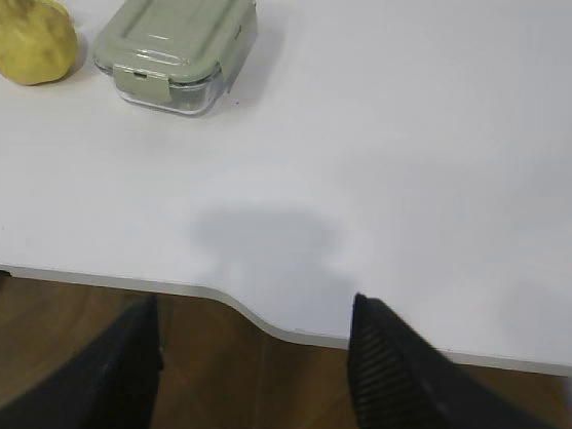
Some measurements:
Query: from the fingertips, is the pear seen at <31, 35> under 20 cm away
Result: No.
